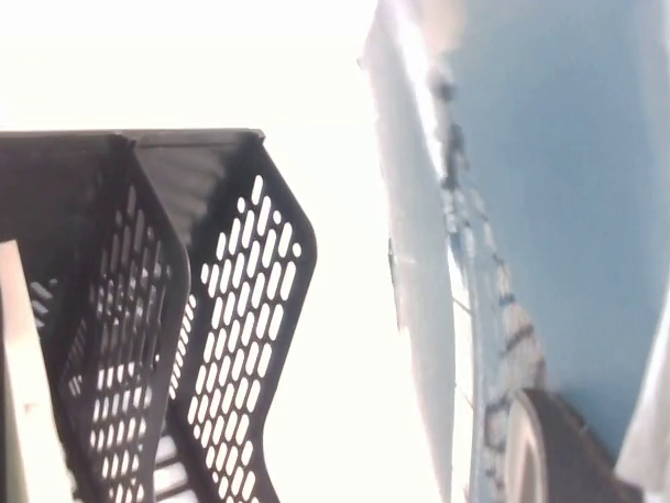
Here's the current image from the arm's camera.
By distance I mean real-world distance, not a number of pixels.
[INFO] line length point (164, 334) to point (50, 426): 0.128 metres
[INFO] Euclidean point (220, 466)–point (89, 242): 0.198 metres
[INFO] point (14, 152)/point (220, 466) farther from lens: point (220, 466)
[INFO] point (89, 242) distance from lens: 0.417 metres
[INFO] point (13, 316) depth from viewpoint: 0.280 metres
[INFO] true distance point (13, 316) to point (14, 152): 0.103 metres
